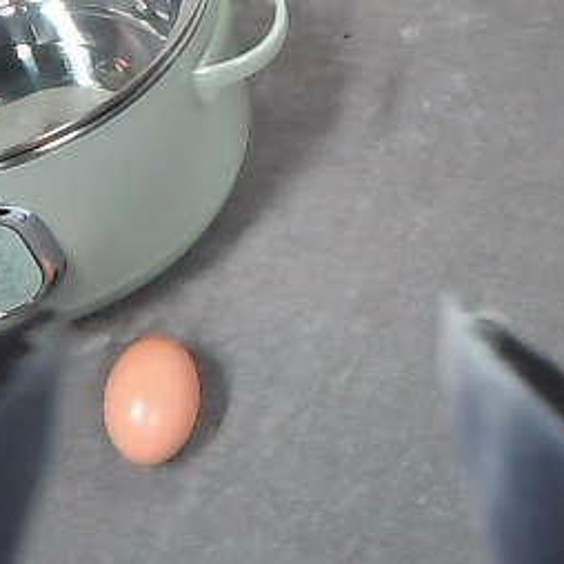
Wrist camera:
### Please work out how wide the egg located at <154, 387> is.
roughly 41 mm

